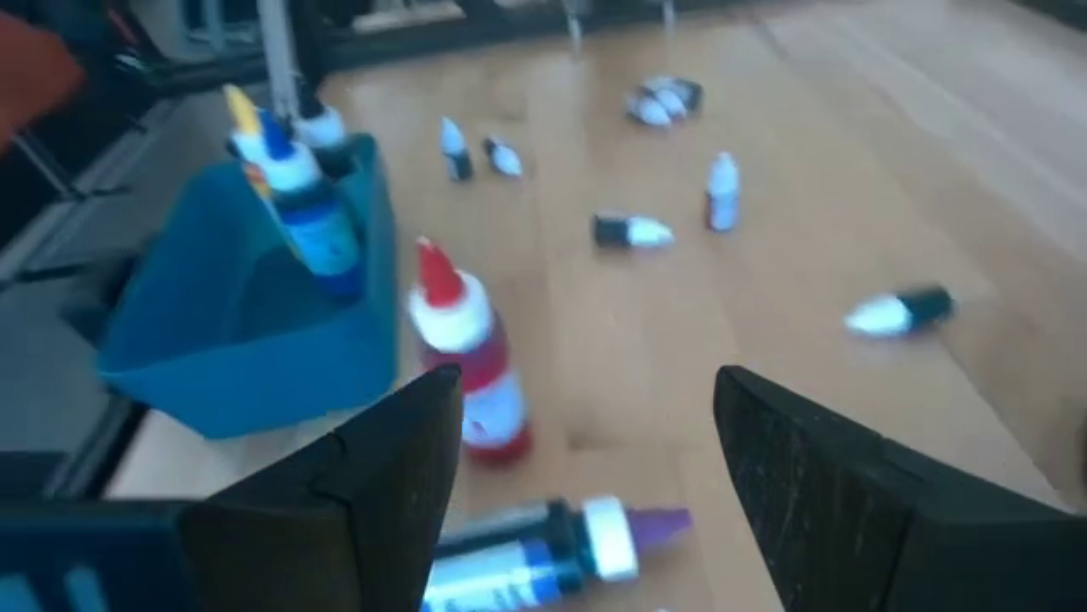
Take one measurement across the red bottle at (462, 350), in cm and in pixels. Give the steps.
Real size ≈ 3.2 cm
Opposite edges: (424, 362), (505, 338)
Apparent size = √((505 − 424)² + (362 − 338)²) = 84 px
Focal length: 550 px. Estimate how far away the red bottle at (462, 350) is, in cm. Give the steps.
Depth = focal length × real size / apparent size = 550 × 3.2 / 84 = 21.0 cm
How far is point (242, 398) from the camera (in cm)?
25.5
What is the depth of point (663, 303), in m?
0.308
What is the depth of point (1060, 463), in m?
0.209
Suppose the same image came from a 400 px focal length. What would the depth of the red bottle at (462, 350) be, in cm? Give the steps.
Depth = focal length × real size / apparent size = 400 × 3.2 / 84 = 15.2 cm
